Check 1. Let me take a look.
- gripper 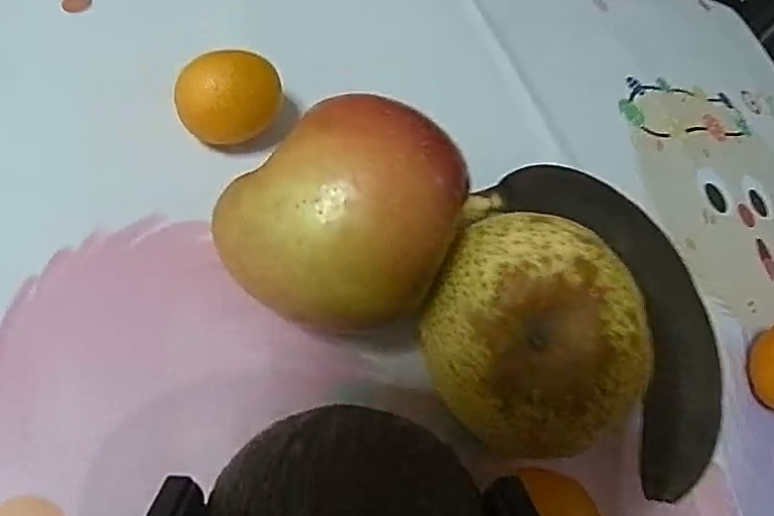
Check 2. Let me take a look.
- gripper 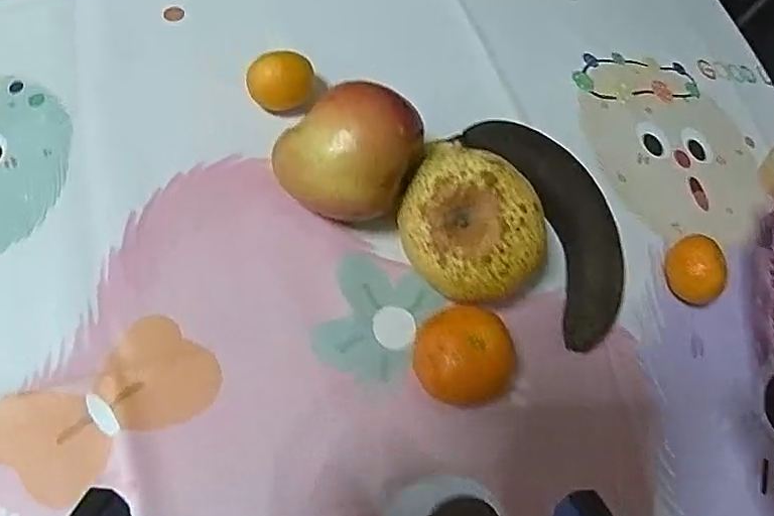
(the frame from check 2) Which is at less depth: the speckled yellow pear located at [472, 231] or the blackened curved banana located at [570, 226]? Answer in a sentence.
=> It looks like the speckled yellow pear is nearer.
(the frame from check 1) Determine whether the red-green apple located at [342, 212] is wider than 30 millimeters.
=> Yes.
